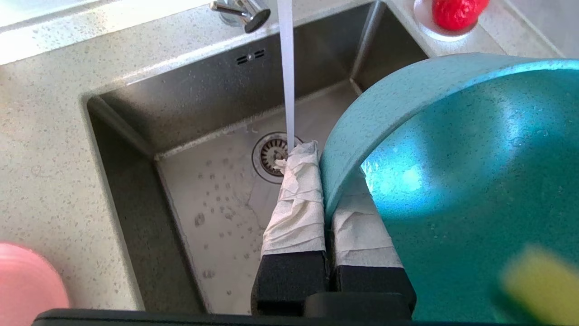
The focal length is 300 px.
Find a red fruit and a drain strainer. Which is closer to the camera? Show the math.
Red fruit: pixel (455, 12), depth ≈ 43.4 cm
Drain strainer: pixel (270, 150), depth ≈ 62.2 cm
Depths: 43.4 < 62.2
Closer: red fruit
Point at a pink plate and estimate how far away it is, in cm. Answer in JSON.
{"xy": [33, 291], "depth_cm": 30.4}
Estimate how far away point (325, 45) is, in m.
0.553
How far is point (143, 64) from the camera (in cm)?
42.6
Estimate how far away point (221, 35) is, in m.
0.450
